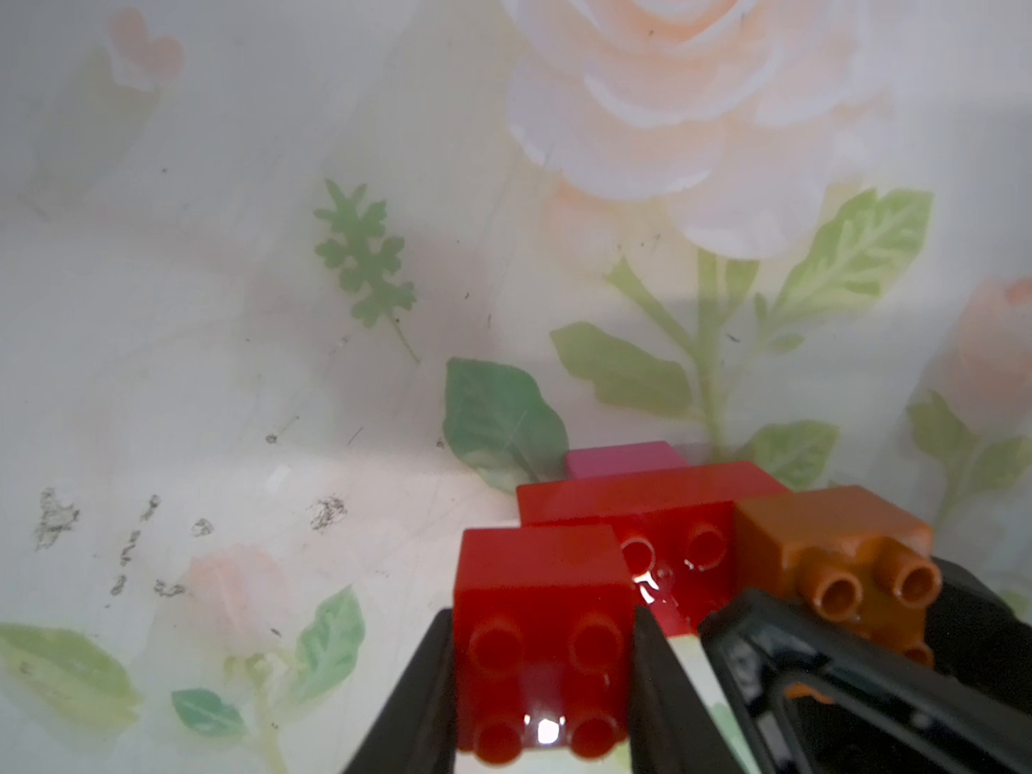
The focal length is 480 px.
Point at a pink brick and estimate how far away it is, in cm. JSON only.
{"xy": [623, 458], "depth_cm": 13.9}
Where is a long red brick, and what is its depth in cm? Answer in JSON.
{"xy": [649, 505], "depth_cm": 11.2}
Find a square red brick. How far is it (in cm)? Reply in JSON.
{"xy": [540, 618], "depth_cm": 7.9}
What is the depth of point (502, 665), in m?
0.08
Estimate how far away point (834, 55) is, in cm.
13.5
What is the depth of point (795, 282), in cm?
14.4
